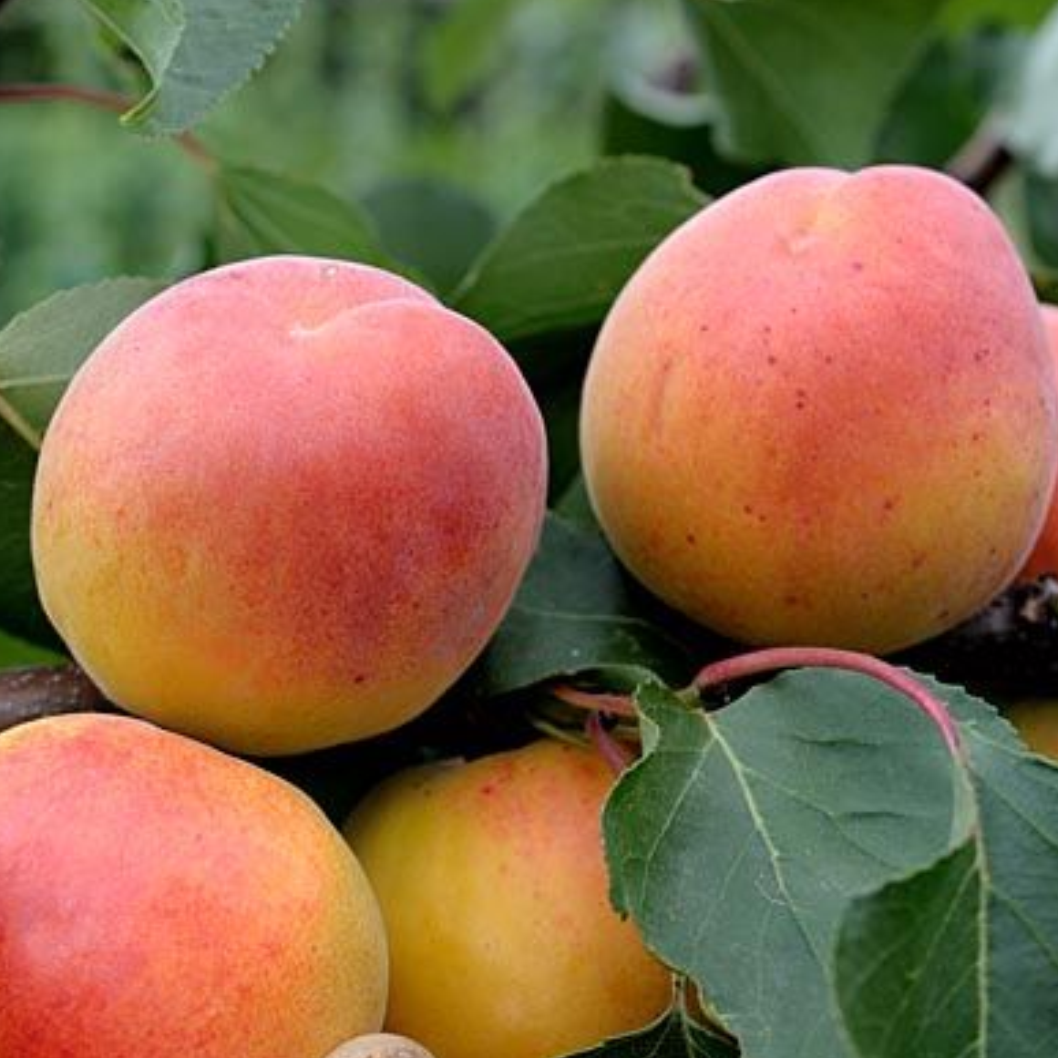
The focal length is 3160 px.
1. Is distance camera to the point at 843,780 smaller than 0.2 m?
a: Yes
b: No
b: No
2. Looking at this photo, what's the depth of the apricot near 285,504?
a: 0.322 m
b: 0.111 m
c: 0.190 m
a: 0.322 m
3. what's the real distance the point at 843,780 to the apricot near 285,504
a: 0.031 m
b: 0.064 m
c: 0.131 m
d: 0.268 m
b: 0.064 m
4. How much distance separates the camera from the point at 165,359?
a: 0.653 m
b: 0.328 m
b: 0.328 m
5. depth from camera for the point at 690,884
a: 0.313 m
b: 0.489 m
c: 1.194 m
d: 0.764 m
a: 0.313 m
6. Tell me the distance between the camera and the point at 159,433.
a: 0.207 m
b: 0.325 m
b: 0.325 m
